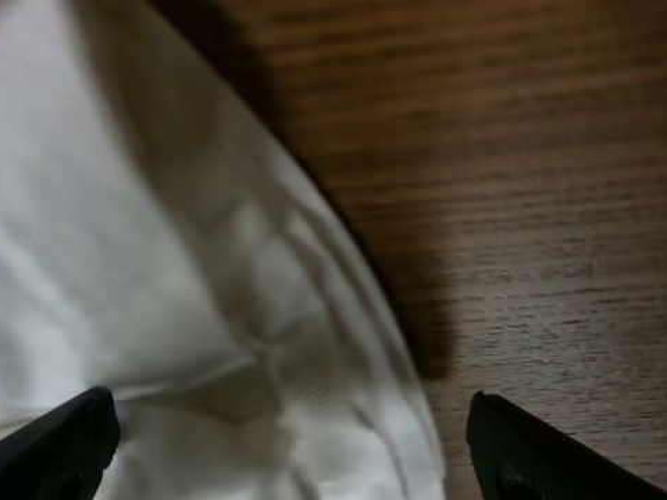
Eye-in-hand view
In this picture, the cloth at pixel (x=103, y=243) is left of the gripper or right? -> left
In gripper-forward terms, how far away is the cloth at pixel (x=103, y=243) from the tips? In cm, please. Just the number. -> 0.9
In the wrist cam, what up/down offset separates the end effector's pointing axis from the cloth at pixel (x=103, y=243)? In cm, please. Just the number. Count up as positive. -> 3.5
